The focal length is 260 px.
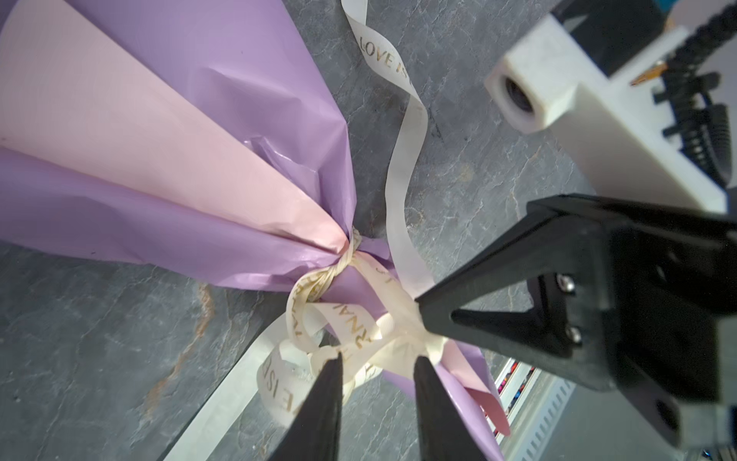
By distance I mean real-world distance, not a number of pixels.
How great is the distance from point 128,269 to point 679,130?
0.945ft

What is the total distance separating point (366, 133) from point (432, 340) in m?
0.170

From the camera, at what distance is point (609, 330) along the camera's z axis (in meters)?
0.099

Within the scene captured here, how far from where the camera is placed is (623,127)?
0.089 m

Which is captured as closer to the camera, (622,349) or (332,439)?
(332,439)

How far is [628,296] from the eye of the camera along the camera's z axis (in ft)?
0.321

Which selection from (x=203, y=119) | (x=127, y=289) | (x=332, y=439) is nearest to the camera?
(x=332, y=439)

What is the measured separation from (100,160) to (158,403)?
0.154m

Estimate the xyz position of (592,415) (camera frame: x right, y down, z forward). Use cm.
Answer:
(31.6, 25.4, 37.2)

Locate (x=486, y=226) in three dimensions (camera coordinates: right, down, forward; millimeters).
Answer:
(128, 0, 292)

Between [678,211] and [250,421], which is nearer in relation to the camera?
[678,211]

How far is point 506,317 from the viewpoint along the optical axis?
135 mm

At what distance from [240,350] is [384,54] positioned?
26.4 cm

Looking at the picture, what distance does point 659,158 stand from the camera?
87 millimetres

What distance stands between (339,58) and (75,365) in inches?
10.73

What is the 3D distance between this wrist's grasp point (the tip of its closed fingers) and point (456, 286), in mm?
55

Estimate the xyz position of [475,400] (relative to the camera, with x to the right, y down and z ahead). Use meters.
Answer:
(0.071, 0.113, 0.180)

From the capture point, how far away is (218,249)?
141 millimetres

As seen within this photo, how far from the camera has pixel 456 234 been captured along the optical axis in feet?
0.901

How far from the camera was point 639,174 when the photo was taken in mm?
98

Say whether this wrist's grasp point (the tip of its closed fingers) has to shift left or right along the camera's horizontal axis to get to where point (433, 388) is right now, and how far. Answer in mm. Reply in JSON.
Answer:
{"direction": "right", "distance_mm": 18}

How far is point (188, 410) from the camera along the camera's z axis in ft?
0.599

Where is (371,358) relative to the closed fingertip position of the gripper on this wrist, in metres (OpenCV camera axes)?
(0.000, 0.015, 0.044)

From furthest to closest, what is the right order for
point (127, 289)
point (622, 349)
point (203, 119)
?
point (127, 289) > point (203, 119) > point (622, 349)

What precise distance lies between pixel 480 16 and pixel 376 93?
0.162 m

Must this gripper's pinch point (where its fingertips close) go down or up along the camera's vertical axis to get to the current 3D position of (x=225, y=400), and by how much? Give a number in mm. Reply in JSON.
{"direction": "down", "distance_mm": 69}

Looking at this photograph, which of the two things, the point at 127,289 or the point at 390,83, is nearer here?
the point at 127,289
